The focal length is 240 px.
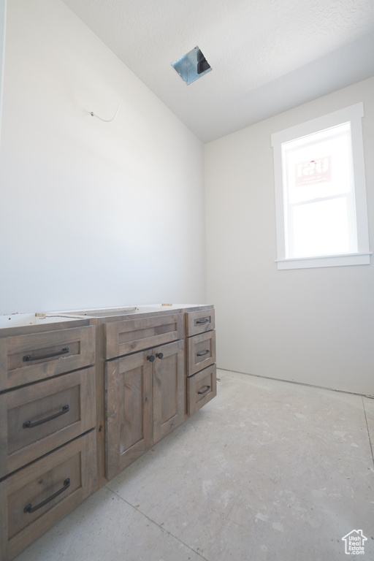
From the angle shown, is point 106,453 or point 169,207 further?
point 169,207

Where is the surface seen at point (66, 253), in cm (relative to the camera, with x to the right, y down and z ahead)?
(-75, -17, 146)

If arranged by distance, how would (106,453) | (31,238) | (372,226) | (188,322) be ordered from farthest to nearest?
(372,226)
(188,322)
(31,238)
(106,453)

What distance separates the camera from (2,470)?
2.28 feet

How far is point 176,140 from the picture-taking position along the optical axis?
2.54 metres

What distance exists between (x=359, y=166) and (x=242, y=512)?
2.63 metres

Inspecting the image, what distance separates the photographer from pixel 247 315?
106 inches

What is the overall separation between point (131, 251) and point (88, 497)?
1.48 m

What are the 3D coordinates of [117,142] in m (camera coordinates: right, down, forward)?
(-0.54, -1.07, 1.84)

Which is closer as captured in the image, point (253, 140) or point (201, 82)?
point (201, 82)

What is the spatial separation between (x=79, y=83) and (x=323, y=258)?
2407mm

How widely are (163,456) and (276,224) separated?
2256mm

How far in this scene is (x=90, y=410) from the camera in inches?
37.9

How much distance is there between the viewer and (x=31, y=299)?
1286 millimetres

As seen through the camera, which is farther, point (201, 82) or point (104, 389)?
point (201, 82)

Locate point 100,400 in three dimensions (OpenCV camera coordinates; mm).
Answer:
(-374, 520, 1023)

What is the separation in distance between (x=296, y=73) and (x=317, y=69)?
160mm

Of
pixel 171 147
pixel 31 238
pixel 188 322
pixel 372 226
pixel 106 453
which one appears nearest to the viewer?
pixel 106 453

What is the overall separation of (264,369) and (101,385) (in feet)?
6.57

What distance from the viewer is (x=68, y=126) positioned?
4.90 feet

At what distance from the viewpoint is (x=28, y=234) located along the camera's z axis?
1.28 metres

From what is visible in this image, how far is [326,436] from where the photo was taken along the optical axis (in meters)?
1.48

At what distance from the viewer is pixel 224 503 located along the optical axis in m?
1.01
